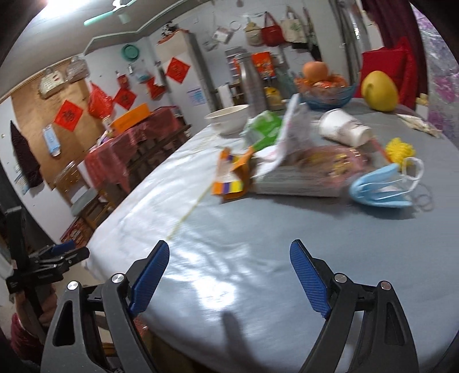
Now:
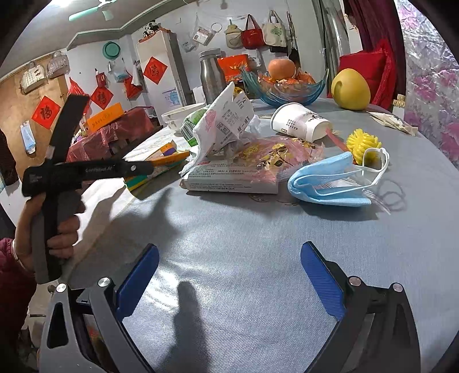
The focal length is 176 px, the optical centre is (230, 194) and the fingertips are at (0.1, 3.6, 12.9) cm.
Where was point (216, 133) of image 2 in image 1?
[288, 143]
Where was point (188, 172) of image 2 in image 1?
[262, 177]
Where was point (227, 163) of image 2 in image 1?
[295, 169]
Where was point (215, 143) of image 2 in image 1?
[287, 151]
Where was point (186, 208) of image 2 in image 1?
[263, 210]
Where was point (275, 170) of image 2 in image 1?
[341, 179]
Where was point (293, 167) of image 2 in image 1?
[354, 175]
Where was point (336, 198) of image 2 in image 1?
[387, 202]
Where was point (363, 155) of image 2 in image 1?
[402, 163]
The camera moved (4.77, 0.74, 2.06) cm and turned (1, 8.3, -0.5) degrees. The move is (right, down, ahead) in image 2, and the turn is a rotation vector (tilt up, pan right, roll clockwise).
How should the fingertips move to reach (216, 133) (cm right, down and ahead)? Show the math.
Match in image 1: (288, 143)
Lens distortion: too large to triangulate
Depth ≈ 15.4 cm
Right of the camera ≈ -1.3 cm
Down from the camera ≈ -5.5 cm
From the fingertips = (right, down, depth) - fingertips = (-1.3, -5.5, 15.4) - (0.1, 3.6, 12.9) = (-1.4, -9.1, 2.5) cm
Between the fingers? no
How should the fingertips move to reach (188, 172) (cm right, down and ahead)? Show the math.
Match in image 1: (262, 177)
Lens distortion: small
With the camera's turn undone = (262, 177) rotated by (-1, -8.3, 0.5) degrees = (236, 181)
Parallax in x = 236 - 188 = 48 px
Pixels from centre = 236 - 230 = 6 px
Depth = (focal length · move right - pixels from centre · move ahead) / parallax = (176 · 4.77 - 6 · 2.06) / 48 = (839.52 - 12.36) / 48 = 827.16 / 48 = 17.2 cm
Right of the camera = (x - centre x) · depth / focal length = (188 - 230) · 17.2 / 176 = -4.1 cm
Down from the camera = (y - centre y) · depth / focal length = (172 - 194) · 17.2 / 176 = -2.1 cm
From the fingertips = (right, down, depth) - fingertips = (-4.1, -2.1, 17.2) - (0.1, 3.6, 12.9) = (-4.2, -5.7, 4.3) cm
Between the fingers? no
